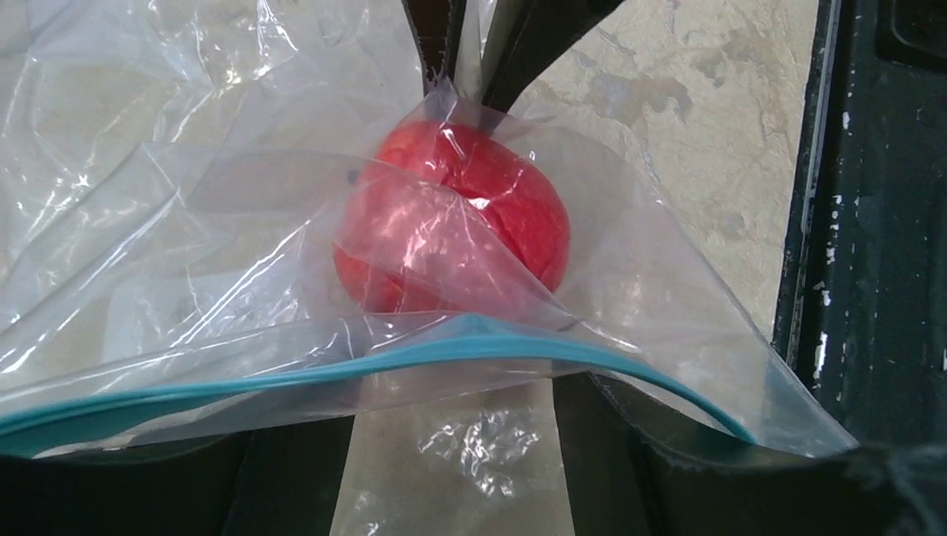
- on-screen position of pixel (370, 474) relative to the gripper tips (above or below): Below.
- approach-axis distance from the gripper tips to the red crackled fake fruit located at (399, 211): 10 mm.
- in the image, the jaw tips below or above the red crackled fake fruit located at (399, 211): Below.
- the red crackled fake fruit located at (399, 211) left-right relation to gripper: Left.
